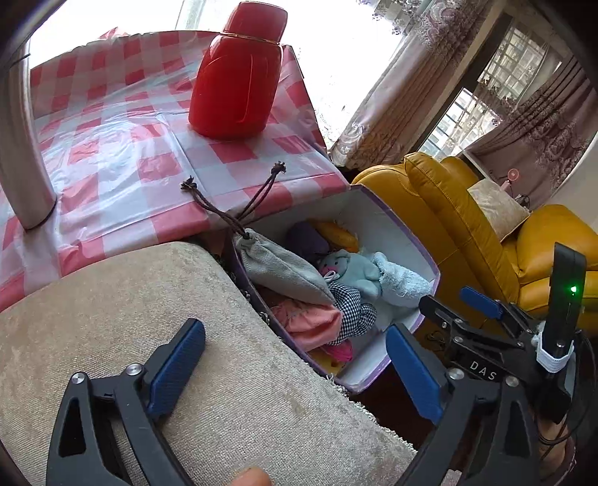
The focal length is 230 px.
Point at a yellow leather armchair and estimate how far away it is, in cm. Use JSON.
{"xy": [426, 193], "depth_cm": 54.9}
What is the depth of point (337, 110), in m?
1.081
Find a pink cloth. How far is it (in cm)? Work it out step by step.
Location: (312, 326)
Endpoints: (297, 301), (330, 341)
Size in the image = √((330 − 297)² + (341 − 301)²) = 52 px
Actual size ≈ 5.7 cm
Depth = focal length × actual size / size in the image = 230 × 5.7 / 52 = 25.2 cm
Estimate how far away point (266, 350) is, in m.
0.125
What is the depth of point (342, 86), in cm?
91.2
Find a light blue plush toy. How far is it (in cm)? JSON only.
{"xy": [358, 272], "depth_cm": 35.3}
